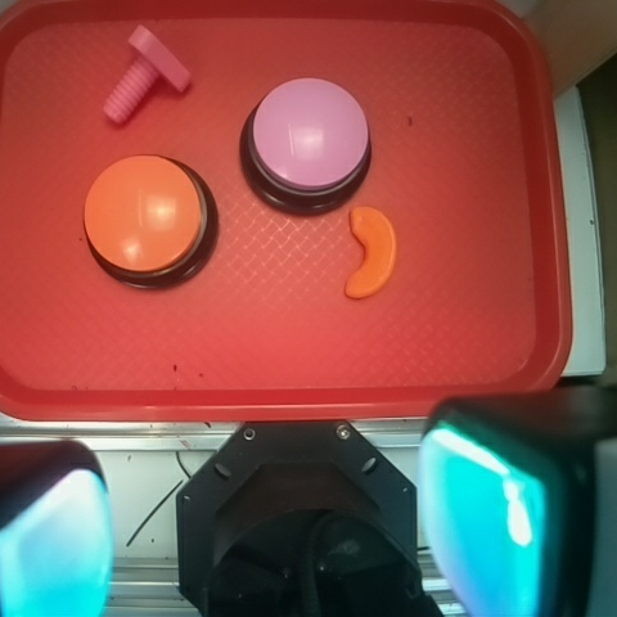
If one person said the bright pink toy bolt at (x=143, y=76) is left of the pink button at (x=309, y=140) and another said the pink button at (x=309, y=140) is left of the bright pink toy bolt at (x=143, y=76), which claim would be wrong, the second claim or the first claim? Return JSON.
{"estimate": "the second claim"}
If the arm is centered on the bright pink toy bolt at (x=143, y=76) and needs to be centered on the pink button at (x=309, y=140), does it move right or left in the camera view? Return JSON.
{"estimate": "right"}
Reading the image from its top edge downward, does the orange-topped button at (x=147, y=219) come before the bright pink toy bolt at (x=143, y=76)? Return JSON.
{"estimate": "no"}
